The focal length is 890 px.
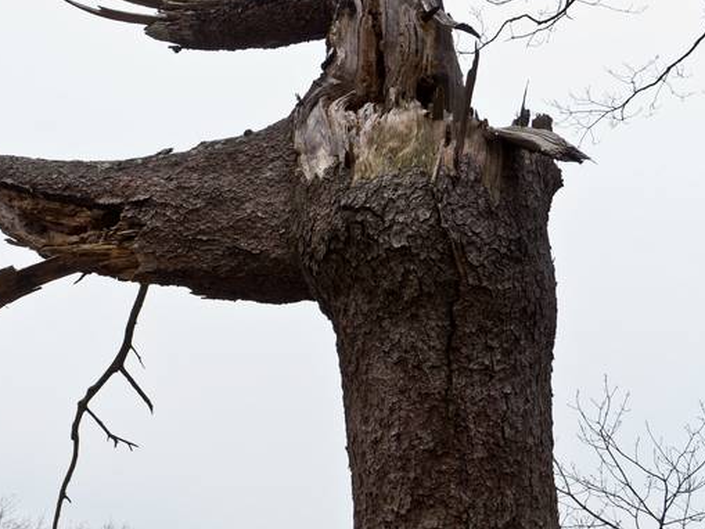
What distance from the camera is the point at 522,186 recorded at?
87.0 inches

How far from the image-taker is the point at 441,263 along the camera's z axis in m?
2.04

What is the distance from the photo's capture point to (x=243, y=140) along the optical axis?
2542 mm

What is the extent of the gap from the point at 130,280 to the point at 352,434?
2.90 feet

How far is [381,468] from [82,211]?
119cm

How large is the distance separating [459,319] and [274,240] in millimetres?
587

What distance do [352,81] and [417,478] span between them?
3.77 ft

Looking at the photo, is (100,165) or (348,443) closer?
(348,443)

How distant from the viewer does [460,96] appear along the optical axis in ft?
6.85

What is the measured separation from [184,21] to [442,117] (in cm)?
118

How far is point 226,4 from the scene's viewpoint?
298cm

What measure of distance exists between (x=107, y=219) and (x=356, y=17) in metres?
0.93

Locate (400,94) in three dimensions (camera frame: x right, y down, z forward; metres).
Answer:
(0.13, -0.46, 2.44)

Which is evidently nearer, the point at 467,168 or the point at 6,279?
the point at 467,168

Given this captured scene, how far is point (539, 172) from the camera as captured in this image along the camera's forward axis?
2276 mm

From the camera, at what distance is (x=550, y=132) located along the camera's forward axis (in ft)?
7.16

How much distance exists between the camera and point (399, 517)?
6.33 feet

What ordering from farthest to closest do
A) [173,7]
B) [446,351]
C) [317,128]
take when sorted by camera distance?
[173,7], [317,128], [446,351]

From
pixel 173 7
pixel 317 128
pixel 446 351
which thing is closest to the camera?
pixel 446 351

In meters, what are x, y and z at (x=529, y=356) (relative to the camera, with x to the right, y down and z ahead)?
(0.40, 0.21, 2.09)

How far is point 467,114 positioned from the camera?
2.11 meters

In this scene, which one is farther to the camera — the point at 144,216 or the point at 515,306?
the point at 144,216

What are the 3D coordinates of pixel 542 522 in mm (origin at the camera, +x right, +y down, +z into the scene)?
(411, 562, 1974)
